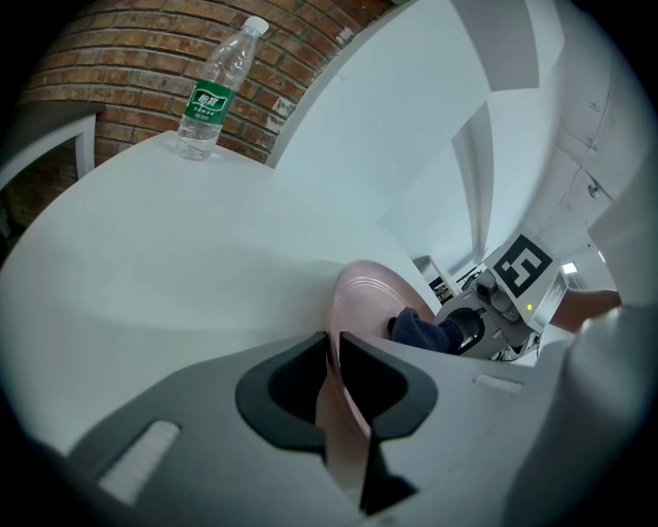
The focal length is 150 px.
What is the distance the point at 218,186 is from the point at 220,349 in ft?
0.675

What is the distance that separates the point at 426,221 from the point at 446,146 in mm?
569

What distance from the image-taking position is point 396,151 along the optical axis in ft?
1.284

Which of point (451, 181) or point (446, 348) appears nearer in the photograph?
point (446, 348)

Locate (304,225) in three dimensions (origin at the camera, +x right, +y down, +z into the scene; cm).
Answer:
(-4.4, -5.8, 25.3)

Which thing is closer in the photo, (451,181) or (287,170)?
(287,170)

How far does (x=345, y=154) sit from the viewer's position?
0.366 m

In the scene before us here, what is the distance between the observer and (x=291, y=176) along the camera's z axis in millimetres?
366

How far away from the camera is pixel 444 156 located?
64.7 centimetres

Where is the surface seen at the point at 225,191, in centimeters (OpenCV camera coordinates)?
(-14.6, -9.5, 18.0)

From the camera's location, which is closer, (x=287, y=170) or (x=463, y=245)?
(x=287, y=170)

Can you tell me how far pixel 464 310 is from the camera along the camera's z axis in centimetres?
16.3

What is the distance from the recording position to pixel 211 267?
0.367 feet

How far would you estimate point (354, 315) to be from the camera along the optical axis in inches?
6.37

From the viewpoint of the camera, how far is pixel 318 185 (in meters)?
0.413

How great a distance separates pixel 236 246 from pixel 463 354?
280 millimetres

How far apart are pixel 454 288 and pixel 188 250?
170.1 centimetres

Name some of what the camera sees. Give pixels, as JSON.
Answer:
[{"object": "green label", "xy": [213, 94]}, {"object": "plate", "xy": [363, 299]}, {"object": "brick wall", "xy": [113, 63]}]
